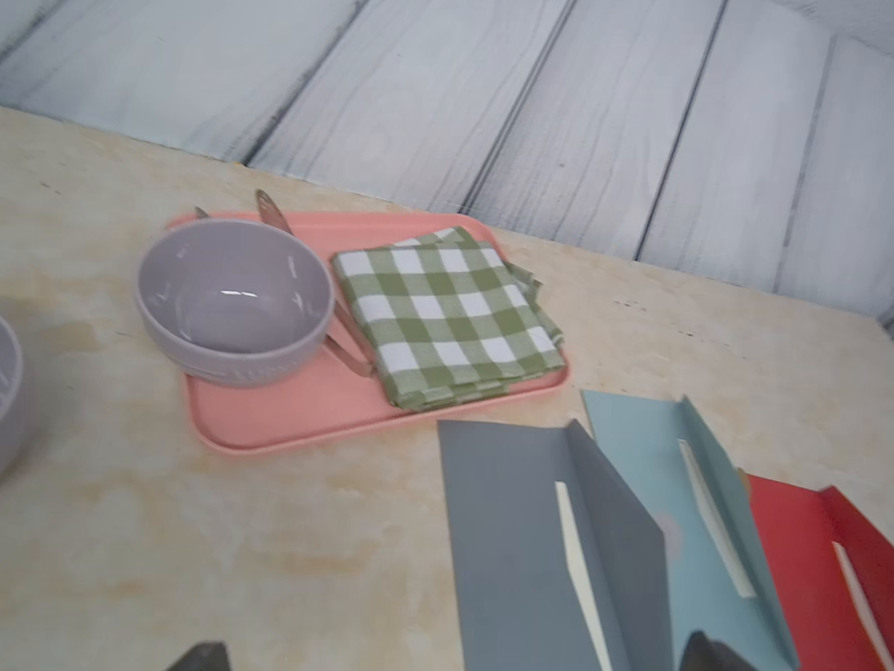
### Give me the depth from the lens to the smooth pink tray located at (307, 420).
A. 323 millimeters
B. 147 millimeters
A

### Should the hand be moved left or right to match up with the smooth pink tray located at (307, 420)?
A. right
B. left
B

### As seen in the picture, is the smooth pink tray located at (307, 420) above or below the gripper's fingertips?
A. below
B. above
B

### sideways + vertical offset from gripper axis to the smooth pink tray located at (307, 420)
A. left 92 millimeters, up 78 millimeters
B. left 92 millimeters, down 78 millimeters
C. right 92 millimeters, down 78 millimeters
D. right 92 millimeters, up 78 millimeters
B

